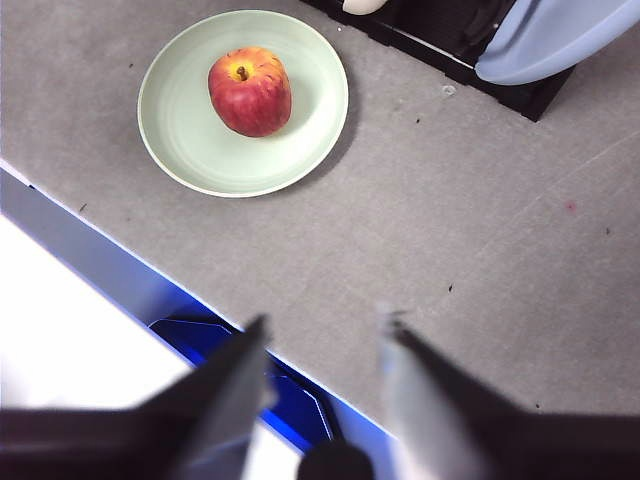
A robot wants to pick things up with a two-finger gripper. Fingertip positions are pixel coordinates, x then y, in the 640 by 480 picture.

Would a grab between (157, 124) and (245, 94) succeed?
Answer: No

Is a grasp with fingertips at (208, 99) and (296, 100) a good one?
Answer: Yes

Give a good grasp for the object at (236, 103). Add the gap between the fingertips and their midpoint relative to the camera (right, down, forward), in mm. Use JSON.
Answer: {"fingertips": [[203, 111], [299, 79]], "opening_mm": 90, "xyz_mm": [-68, -128, 404]}

